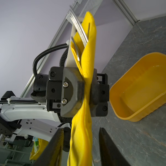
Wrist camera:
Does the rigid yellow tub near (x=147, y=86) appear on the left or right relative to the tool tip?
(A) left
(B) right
(B)
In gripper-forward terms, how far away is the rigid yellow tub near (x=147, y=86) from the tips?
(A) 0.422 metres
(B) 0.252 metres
(B)
